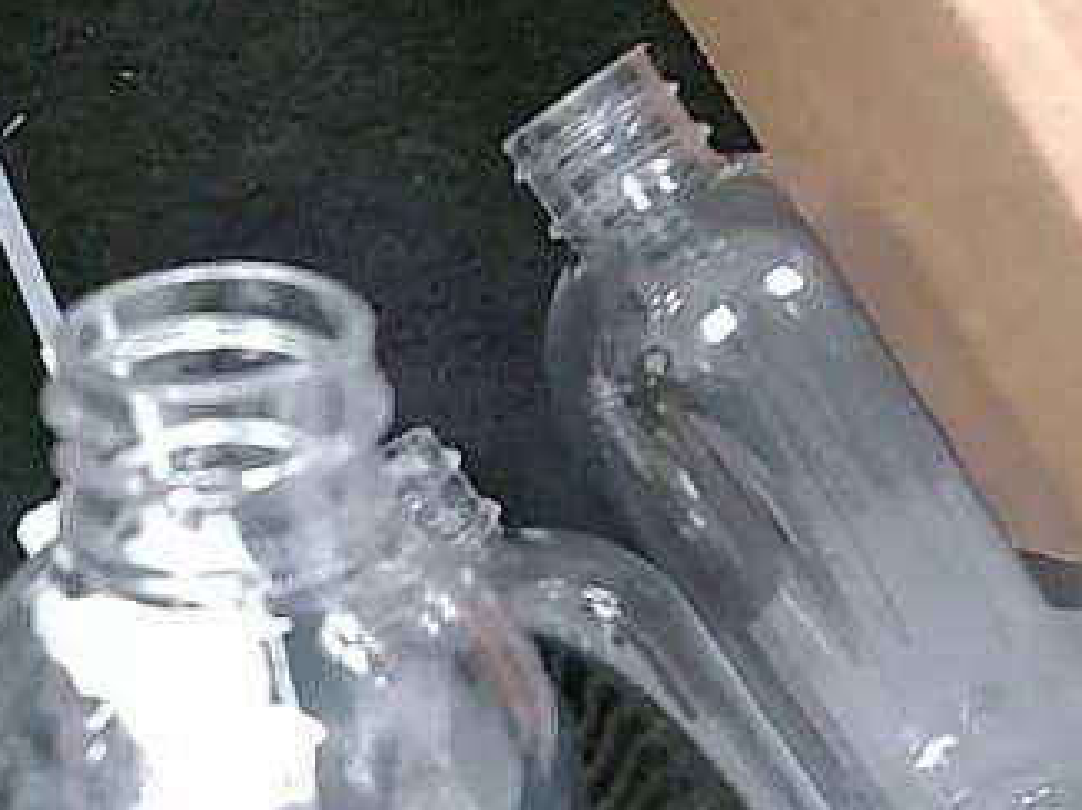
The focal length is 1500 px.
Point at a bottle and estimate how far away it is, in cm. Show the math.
Location: (1000, 745)
Edges: (725, 638), (962, 468)
Size in the image = sqrt((962 - 725)^2 + (638 - 468)^2) = 292 px
Physical size: about 3.0 cm
Depth = focal length * physical size / size in the image = 1500 * 3.0 / 292 = 15.4 cm
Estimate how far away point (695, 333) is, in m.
0.156
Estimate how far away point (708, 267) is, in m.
0.155
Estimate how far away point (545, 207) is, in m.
0.169
